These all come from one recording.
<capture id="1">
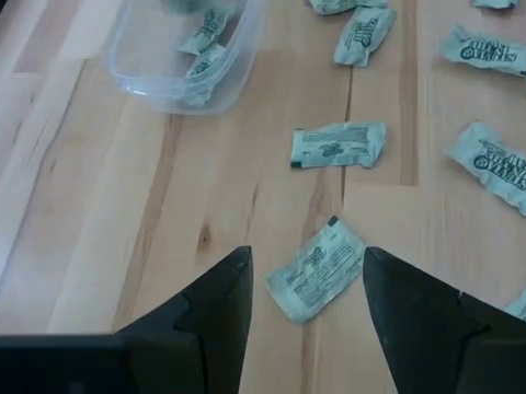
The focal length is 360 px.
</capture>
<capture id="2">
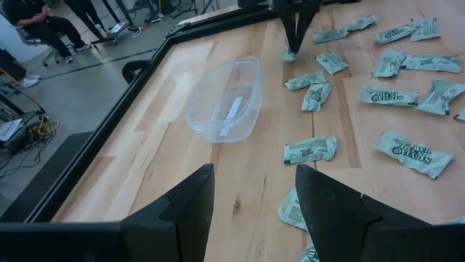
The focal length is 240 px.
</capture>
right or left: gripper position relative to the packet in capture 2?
Left.
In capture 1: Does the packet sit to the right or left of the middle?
Right.
